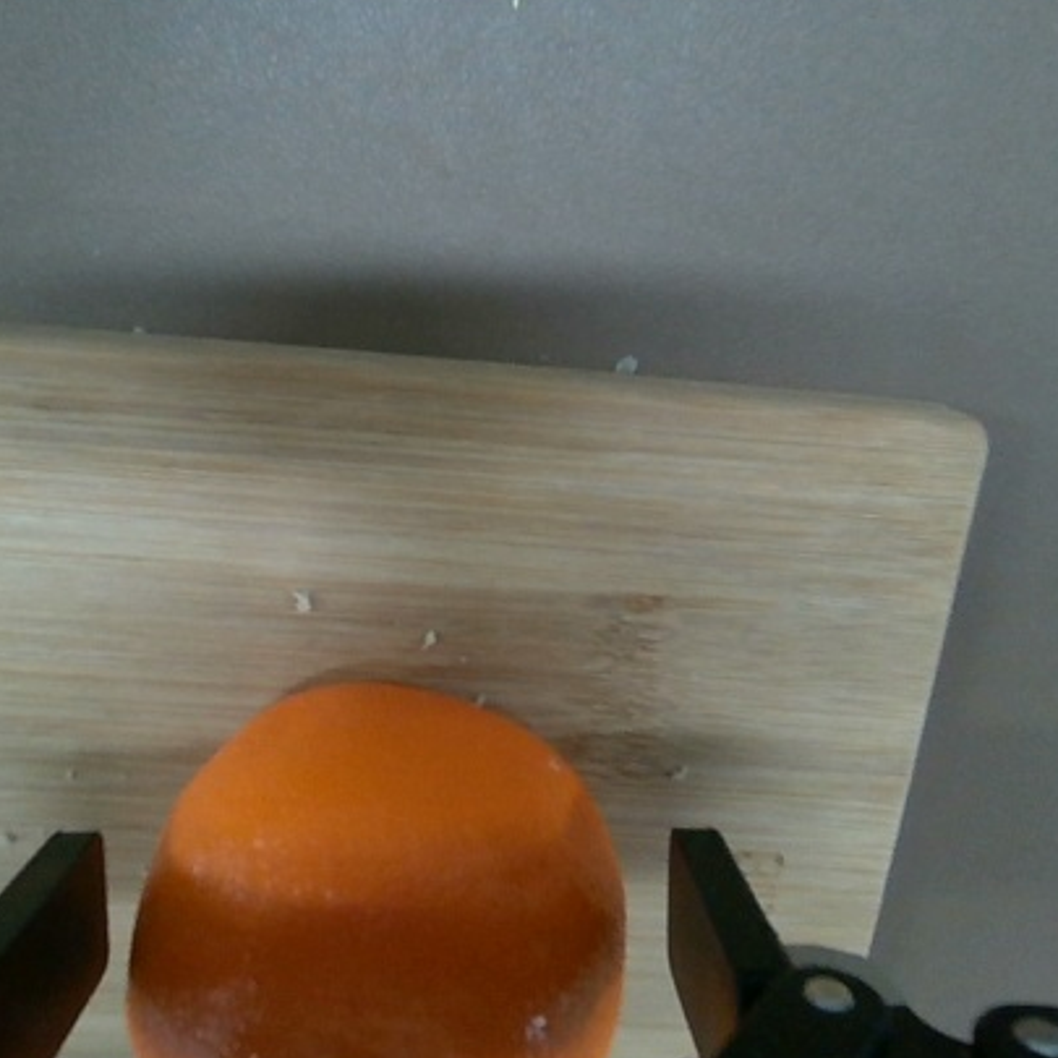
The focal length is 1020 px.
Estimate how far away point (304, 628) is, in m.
0.172
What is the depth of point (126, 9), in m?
0.158
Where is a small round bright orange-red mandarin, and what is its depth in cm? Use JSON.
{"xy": [382, 899], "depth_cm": 13.1}
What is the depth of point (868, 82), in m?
0.165
